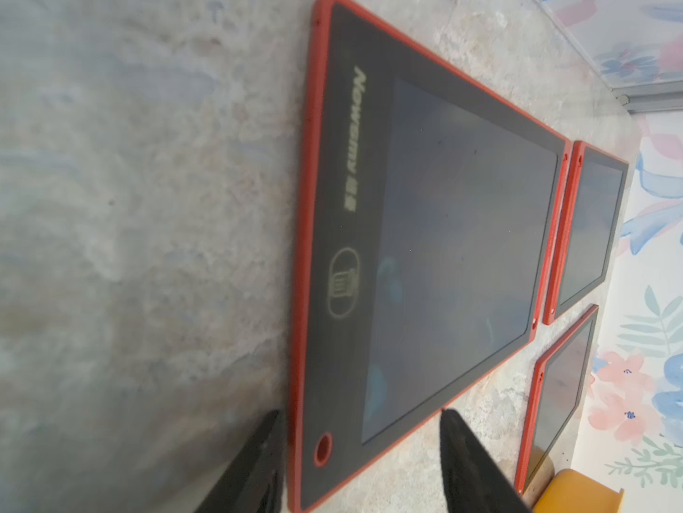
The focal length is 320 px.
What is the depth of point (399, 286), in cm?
12.3
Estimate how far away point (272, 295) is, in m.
0.09
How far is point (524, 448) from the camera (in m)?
0.30
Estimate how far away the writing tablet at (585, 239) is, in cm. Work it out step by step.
Actual size ≈ 14.3 cm
Edge pixels: (574, 305), (601, 151)
Size in the image = √((601 − 574)² + (305 − 151)²) = 156 px
Distance from the camera = focal length × actual size / size in the image = 320 × 14.3 / 156 = 29.3 cm
